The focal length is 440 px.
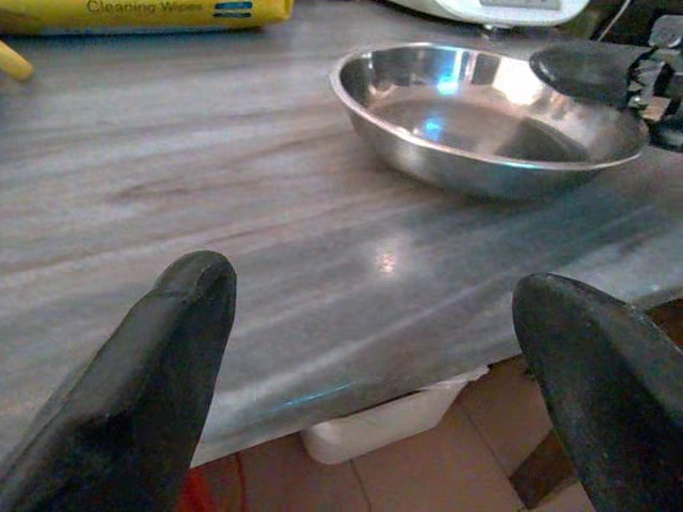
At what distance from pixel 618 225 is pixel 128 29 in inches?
14.00

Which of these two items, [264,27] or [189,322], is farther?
[264,27]

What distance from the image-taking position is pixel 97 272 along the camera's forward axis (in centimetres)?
14.1

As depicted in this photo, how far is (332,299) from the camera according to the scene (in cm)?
14.2

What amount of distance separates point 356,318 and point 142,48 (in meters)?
0.282

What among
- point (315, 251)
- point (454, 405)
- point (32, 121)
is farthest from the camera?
point (454, 405)

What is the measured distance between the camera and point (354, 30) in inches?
16.31

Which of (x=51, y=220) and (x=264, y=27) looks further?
(x=264, y=27)

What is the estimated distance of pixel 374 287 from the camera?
0.486 feet

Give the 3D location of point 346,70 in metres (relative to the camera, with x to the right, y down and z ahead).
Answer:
(0.001, -0.094, 0.223)

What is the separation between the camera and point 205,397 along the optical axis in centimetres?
8.2

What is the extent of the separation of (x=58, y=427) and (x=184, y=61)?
29.8cm

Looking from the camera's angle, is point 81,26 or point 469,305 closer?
point 469,305

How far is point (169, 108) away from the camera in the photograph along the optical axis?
240mm

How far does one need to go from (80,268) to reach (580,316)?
14.4 cm

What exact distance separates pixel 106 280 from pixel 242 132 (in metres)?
0.115

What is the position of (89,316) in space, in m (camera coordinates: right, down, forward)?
(-0.075, 0.018, 0.128)

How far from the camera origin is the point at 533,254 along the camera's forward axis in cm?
17.1

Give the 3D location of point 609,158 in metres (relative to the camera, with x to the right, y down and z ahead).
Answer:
(0.126, -0.046, 0.205)

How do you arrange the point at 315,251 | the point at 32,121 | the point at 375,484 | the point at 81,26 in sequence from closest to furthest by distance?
the point at 315,251, the point at 32,121, the point at 81,26, the point at 375,484

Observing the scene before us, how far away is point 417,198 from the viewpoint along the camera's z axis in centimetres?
19.3

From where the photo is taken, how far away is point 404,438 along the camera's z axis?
0.859m

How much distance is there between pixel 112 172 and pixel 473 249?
0.154 m
